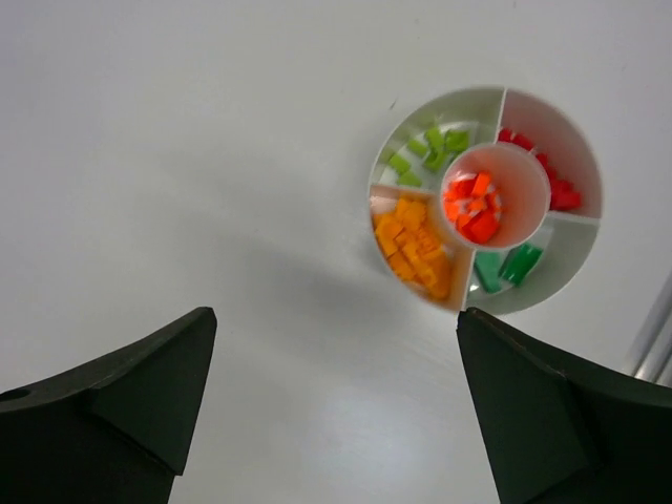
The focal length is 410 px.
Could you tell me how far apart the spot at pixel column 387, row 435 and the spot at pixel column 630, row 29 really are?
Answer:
39.4 centimetres
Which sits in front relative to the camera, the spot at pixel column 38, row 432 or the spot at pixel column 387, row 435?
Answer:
the spot at pixel column 38, row 432
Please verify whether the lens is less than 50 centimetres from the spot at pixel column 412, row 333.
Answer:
yes
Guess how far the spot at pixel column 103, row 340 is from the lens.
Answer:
38.4 centimetres
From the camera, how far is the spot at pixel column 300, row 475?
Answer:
36.9 centimetres
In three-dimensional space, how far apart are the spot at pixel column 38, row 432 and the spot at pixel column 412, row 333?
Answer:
31.5 centimetres
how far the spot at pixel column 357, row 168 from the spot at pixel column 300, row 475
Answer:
27.7 centimetres
